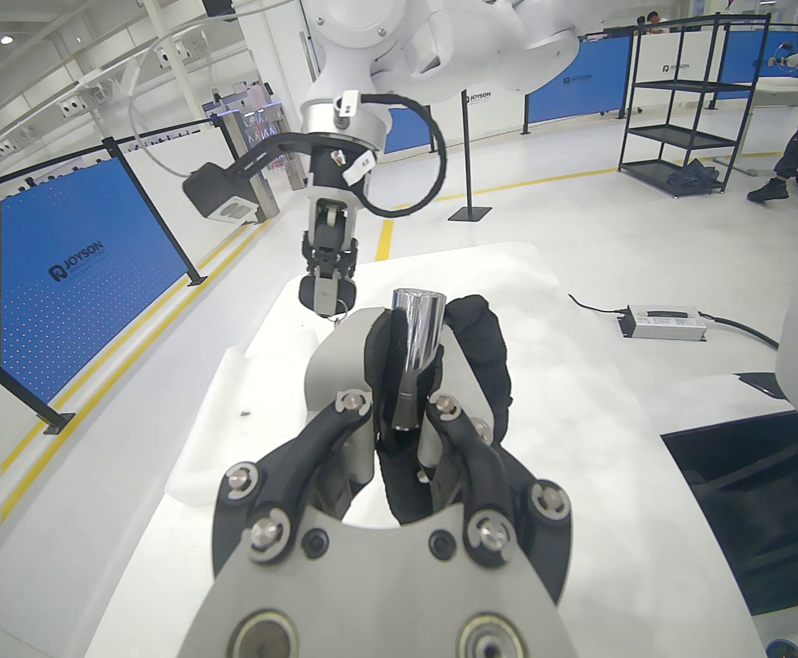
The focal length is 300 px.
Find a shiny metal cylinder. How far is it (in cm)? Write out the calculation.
Location: (422, 309)
Opposite edges: (400, 430), (420, 290)
Span in pixels = √((420 - 400)² + (430 - 290)²) = 141 px
Actual span ≈ 5.0 cm
Depth = focal length · actual span / span in pixels = 300 · 5.0 / 141 = 10.6 cm
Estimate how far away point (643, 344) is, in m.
1.129
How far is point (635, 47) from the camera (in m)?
3.471
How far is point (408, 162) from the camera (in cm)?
447.8
